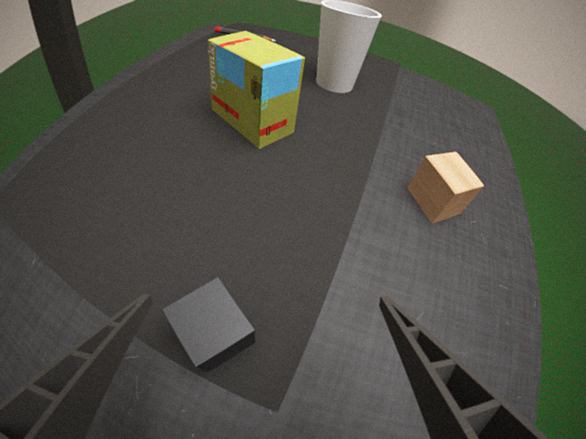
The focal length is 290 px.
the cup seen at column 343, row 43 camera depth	27.3 centimeters
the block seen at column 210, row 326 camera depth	12.9 centimeters
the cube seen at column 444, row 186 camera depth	20.2 centimeters
